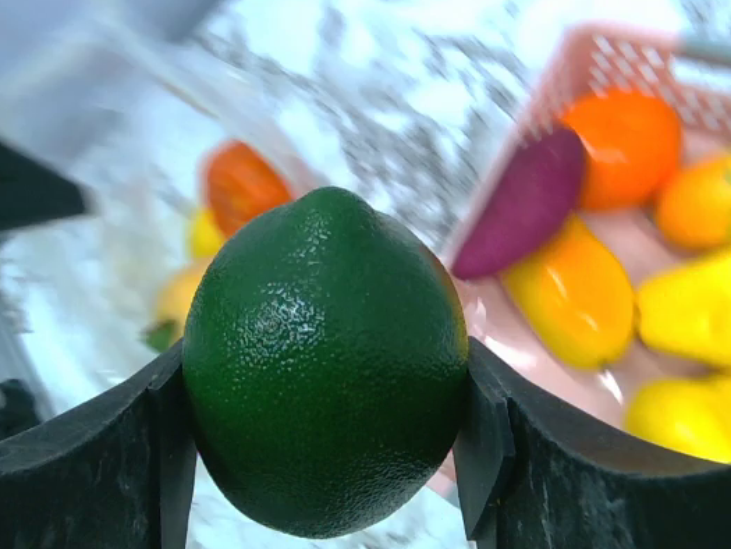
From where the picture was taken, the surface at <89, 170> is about 57.3 centimeters away.
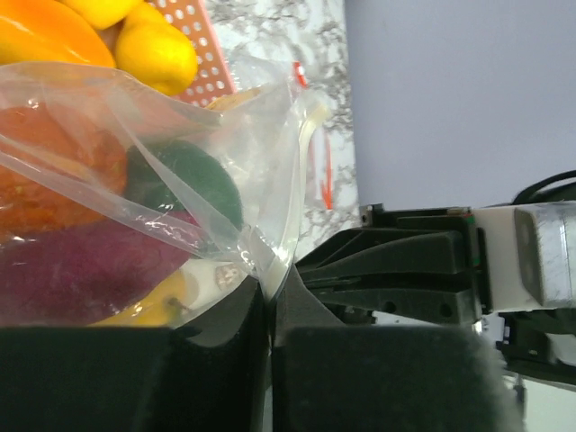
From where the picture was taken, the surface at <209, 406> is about 5.1 centimeters away.
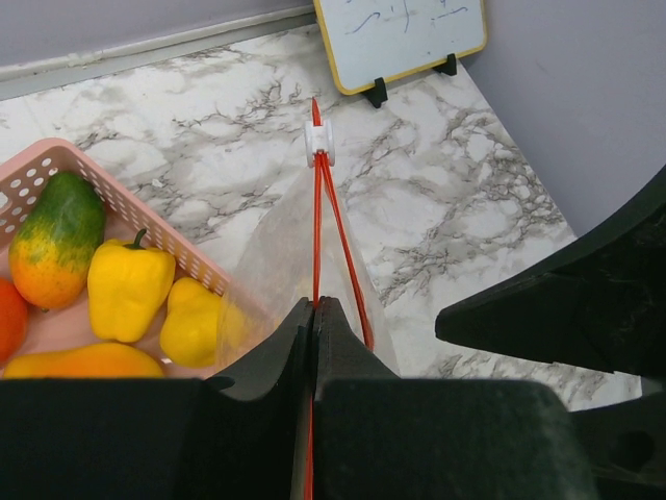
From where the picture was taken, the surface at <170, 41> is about 50.5 centimeters away.
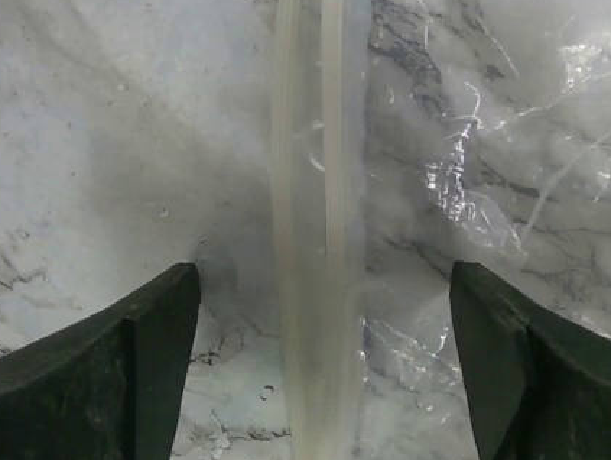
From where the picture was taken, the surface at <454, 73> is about 13.1 centimeters away.
